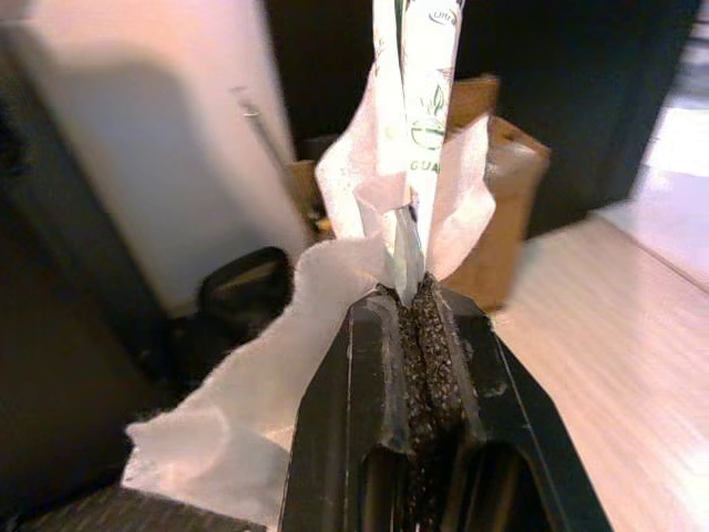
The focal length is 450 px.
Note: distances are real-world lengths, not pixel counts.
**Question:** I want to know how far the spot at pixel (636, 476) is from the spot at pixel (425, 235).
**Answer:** 0.912 m.

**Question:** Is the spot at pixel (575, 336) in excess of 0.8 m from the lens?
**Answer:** Yes.

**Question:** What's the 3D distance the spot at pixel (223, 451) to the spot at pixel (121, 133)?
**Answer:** 0.905 m.

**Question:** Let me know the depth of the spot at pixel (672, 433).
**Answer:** 0.829 m.

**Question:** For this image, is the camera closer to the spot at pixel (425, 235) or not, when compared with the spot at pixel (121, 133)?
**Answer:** Yes.

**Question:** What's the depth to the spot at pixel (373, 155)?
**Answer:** 0.117 m.

